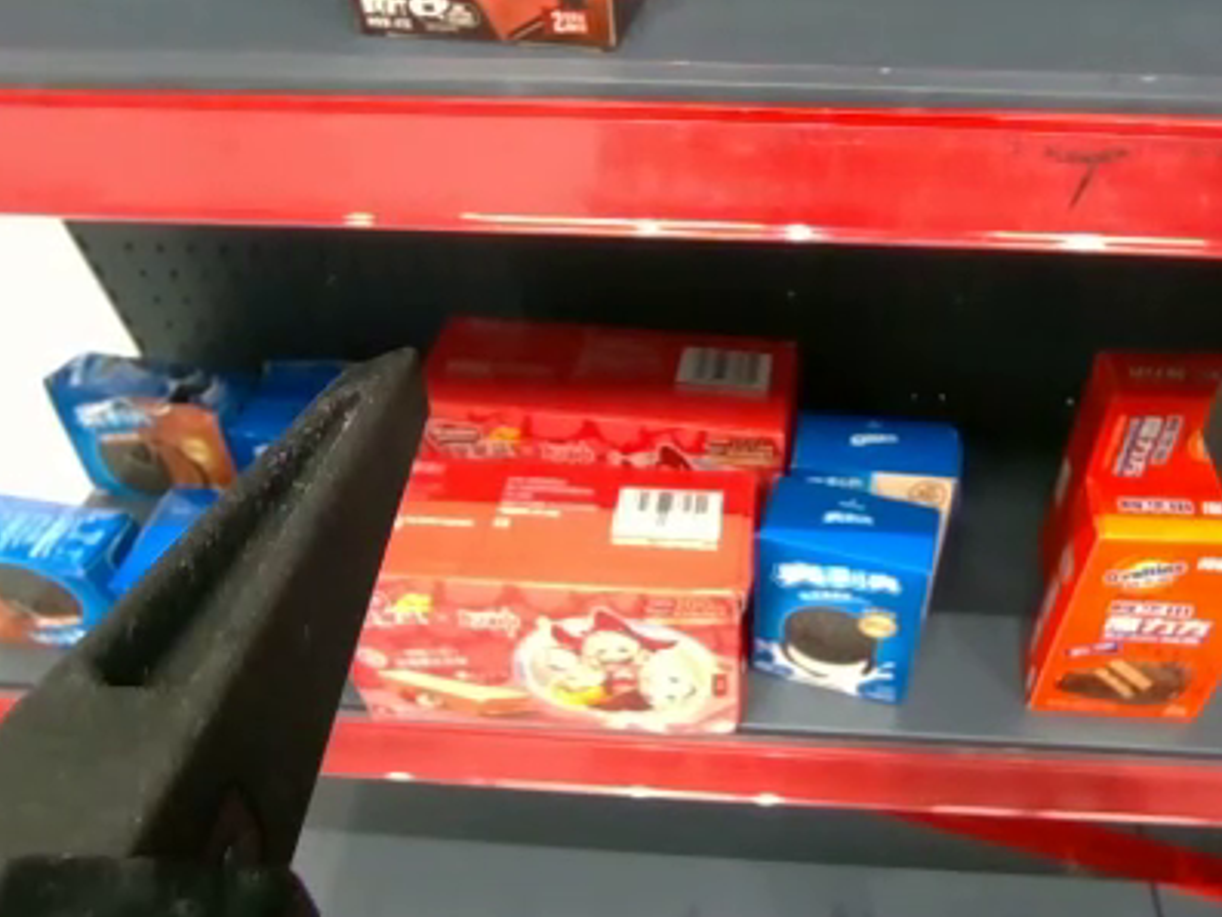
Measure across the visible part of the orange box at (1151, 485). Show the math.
Actual size ≈ 22.4 cm
Edges: (1141, 714), (1158, 354)
Size in pixels = √((1158 − 1141)² + (714 − 354)²) = 360 px
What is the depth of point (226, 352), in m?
0.797
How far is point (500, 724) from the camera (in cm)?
62.5
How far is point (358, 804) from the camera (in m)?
0.987
